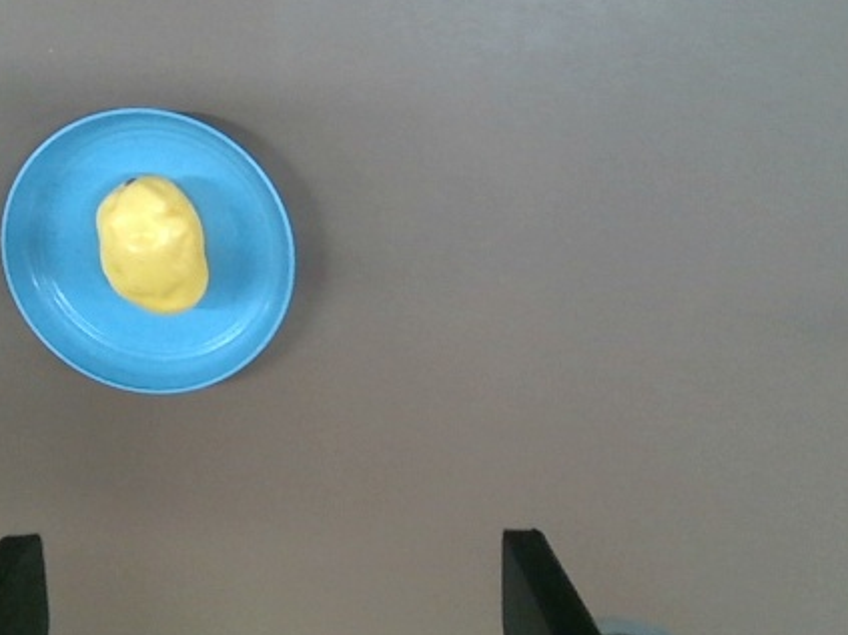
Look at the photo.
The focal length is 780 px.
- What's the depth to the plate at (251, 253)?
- 52.2 centimetres
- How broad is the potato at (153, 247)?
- 6.7 centimetres
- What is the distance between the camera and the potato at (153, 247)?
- 47.9 centimetres
